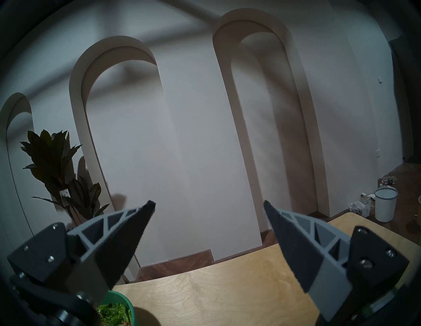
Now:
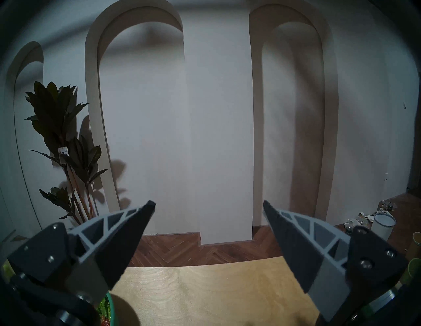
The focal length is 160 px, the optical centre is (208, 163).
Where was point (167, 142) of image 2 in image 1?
[161, 168]
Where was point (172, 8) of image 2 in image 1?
[143, 45]
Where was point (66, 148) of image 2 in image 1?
[66, 190]
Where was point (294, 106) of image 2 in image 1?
[271, 110]
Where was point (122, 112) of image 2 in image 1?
[115, 148]
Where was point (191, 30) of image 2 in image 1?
[164, 61]
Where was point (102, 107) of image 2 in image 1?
[94, 147]
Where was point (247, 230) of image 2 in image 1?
[255, 236]
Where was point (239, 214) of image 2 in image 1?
[244, 222]
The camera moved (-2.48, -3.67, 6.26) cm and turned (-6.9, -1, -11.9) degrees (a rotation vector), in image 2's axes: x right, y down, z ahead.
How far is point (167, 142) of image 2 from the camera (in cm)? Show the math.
Match in image 1: (161, 168)
Lens distortion: small
Corrected for the turn = (161, 168) rotated by (6.9, 1, 11.9) degrees = (166, 139)
Shift in y = 139 - 142 = -3 px, too small to triangulate
Estimated depth ≈ 142.3 cm
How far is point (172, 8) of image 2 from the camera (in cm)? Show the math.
Match in image 1: (143, 45)
Lens distortion: too large to triangulate
Estimated depth ≈ 104.3 cm
